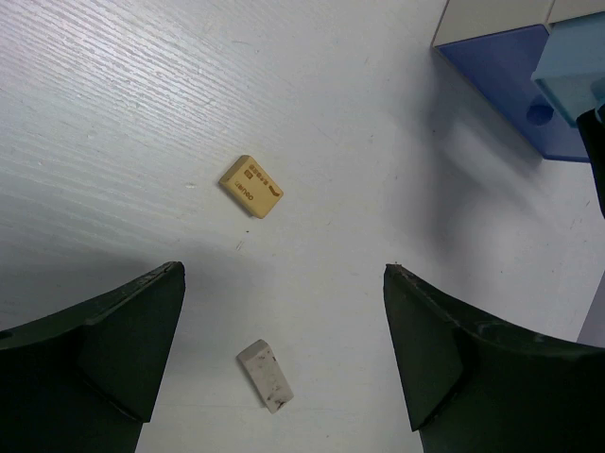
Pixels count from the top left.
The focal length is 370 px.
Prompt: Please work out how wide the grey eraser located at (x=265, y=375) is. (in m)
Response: approx. 0.022 meters

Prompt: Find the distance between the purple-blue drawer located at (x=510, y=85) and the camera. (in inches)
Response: approx. 11.3 inches

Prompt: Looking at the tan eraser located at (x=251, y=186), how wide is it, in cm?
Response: approx. 2.3 centimeters

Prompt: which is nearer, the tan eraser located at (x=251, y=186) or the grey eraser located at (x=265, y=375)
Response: the tan eraser

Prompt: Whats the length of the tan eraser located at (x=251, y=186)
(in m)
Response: approx. 0.034 meters

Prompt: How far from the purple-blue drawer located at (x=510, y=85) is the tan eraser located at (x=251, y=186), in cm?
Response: approx. 22.4 centimeters

